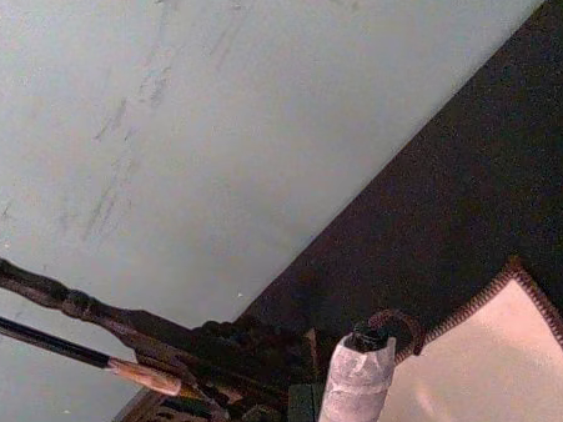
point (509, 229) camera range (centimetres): 24.5
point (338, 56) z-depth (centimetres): 32.5
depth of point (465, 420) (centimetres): 21.1
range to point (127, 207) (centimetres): 39.3
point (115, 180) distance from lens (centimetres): 37.6
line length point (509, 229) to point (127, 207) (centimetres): 28.0
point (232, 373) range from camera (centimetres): 24.7
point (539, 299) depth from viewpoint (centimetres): 20.6
